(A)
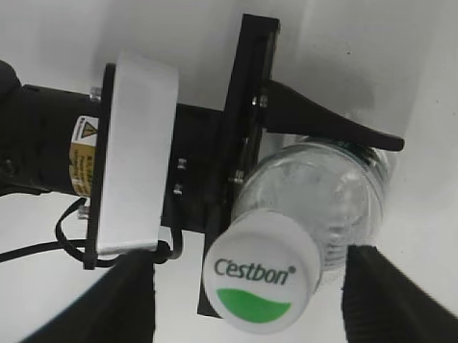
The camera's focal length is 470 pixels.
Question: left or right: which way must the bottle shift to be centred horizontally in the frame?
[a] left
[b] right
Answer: a

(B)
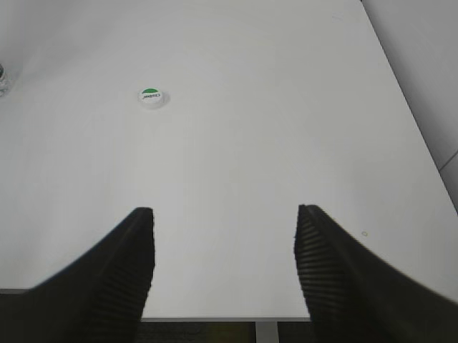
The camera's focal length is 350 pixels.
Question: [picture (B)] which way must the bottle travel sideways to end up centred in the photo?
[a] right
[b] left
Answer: a

